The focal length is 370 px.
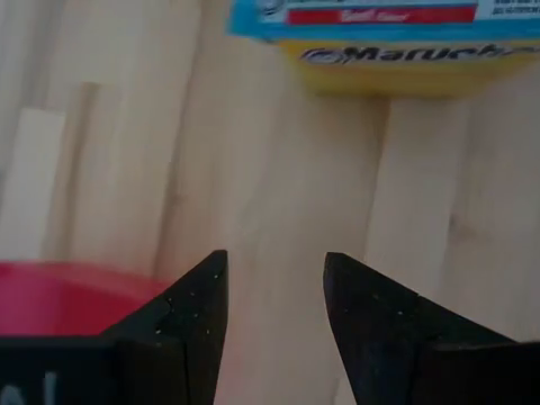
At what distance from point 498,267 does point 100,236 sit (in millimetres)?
262

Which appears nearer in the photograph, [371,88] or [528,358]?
[528,358]

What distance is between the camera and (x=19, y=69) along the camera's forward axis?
27.2 cm

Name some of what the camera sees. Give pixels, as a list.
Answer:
- red tray [53, 298]

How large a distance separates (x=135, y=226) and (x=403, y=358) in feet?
0.735

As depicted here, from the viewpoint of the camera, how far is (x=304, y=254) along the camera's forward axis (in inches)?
9.44

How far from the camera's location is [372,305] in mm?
74

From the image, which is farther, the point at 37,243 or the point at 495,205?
the point at 37,243

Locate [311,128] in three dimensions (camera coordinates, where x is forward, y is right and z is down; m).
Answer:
(0.244, 0.027, -0.049)

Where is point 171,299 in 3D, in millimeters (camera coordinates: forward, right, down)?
(72, -20, 20)

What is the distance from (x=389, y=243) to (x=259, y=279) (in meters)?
0.087

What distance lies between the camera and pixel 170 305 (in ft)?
0.226

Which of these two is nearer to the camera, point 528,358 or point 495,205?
point 528,358

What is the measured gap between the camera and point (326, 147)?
0.796ft

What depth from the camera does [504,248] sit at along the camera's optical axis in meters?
0.227

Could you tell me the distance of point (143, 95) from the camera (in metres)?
0.259

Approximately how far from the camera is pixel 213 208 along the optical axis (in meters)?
0.248

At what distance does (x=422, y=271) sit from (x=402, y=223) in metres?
0.032
